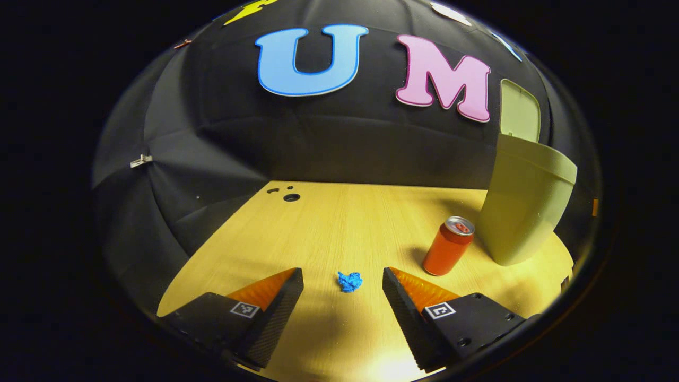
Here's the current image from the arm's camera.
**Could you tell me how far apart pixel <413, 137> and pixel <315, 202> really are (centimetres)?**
Approx. 37.1 centimeters

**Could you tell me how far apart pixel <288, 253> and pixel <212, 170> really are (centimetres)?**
Approx. 47.4 centimeters

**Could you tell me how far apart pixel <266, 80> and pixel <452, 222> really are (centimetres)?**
Approx. 58.3 centimeters

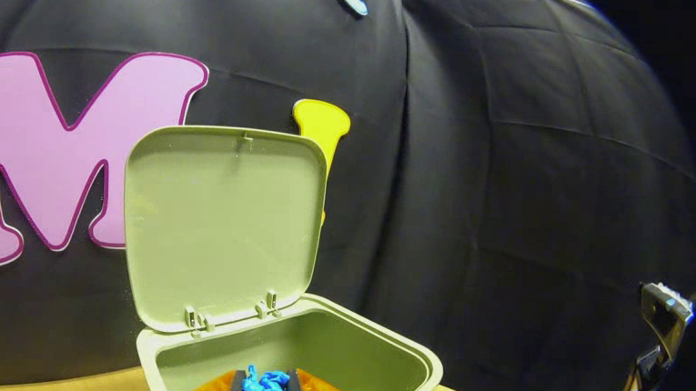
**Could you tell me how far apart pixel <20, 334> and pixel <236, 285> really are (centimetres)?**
Approx. 36.1 centimeters

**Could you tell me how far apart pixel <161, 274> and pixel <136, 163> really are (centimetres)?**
Approx. 9.9 centimeters

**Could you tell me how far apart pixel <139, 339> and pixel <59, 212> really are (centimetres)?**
Approx. 21.6 centimeters

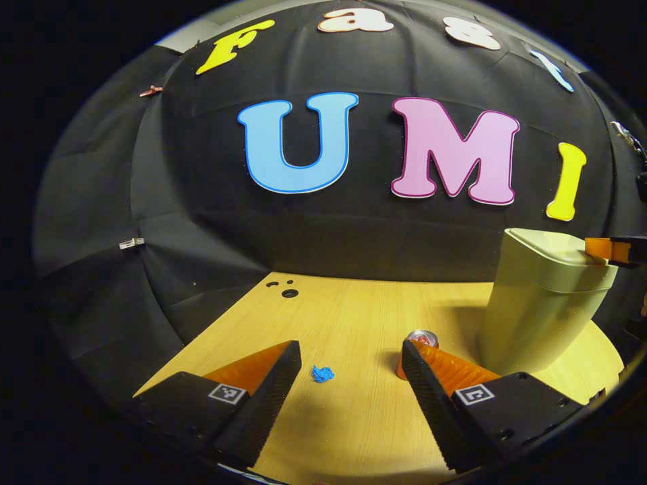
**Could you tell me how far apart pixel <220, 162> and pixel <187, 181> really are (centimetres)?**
Approx. 16.8 centimeters

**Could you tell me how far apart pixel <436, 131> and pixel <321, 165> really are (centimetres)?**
Approx. 30.8 centimeters

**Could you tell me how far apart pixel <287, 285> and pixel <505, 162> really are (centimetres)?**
Approx. 78.2 centimeters

